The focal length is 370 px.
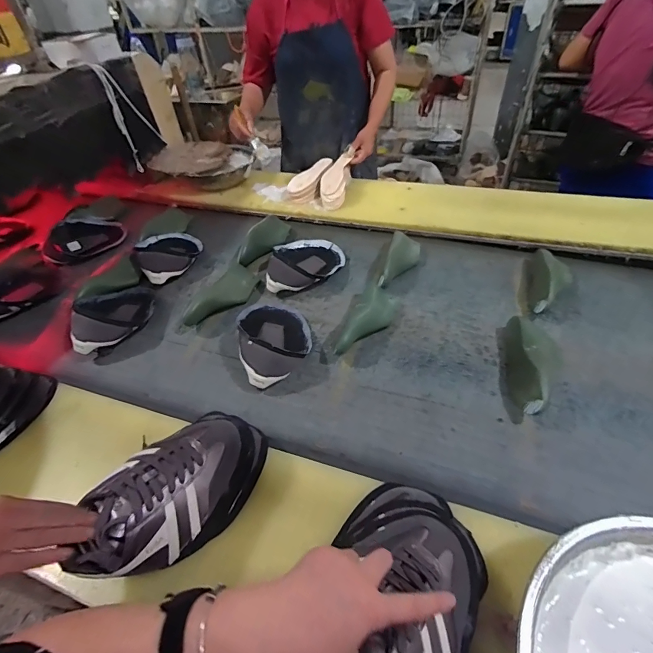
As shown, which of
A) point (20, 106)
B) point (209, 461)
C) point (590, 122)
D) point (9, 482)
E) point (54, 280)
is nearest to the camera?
point (209, 461)

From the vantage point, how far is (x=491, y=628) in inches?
17.39

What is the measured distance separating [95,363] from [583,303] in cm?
116.6

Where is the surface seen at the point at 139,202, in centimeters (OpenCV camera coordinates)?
(-68.6, -45.6, 137.7)

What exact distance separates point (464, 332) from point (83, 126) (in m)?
1.191

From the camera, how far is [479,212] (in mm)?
1215

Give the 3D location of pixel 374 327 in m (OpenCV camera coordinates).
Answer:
(0.108, 0.002, 0.841)

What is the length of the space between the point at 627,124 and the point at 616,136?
61mm

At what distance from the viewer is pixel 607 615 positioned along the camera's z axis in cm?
40.2

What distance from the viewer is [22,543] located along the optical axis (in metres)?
0.389

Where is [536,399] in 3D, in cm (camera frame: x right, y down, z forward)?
(37.2, 12.9, 66.6)

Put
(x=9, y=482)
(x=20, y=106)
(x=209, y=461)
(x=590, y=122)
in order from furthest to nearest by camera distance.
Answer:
(x=590, y=122), (x=20, y=106), (x=9, y=482), (x=209, y=461)

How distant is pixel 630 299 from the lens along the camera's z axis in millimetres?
924

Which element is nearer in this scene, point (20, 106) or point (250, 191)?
point (20, 106)

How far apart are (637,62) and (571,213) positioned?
452mm

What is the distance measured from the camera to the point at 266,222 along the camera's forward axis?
114.8cm

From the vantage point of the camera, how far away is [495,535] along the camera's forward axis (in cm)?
52.1

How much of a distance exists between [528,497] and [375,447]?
10.09 inches

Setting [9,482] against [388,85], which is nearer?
[9,482]

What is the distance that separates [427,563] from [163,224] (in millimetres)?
1180

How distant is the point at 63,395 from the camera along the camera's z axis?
716 millimetres

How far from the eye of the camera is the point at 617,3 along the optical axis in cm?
114.7
